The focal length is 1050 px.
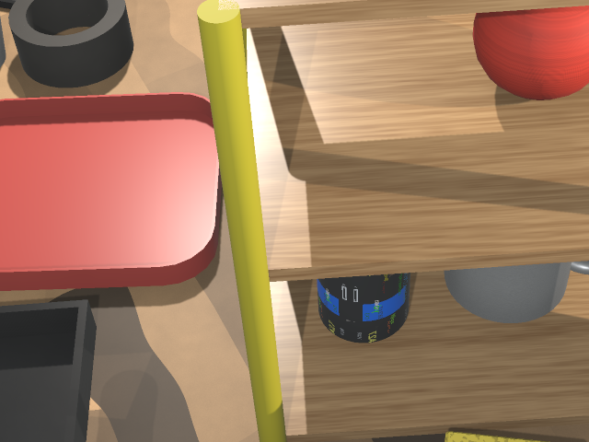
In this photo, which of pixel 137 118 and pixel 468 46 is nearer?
pixel 468 46

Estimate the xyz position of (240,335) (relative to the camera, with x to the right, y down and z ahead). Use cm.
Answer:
(-3.9, 8.4, 77.0)

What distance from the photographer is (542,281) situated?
721mm

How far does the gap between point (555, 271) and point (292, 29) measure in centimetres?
24.5

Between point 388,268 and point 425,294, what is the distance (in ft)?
0.673

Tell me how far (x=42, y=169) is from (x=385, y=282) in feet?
1.147

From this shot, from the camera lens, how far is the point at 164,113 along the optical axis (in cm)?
93.4

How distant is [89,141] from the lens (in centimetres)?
91.5

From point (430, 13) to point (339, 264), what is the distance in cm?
16.9

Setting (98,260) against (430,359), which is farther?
(98,260)

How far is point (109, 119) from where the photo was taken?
933 millimetres

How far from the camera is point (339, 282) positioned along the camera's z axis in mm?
697

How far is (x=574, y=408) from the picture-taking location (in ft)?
2.303

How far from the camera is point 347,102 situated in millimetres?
661

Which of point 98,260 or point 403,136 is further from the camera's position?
point 98,260

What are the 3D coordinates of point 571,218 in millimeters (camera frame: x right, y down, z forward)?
(155, -1, 586)

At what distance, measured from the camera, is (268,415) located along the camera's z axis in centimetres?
66.4
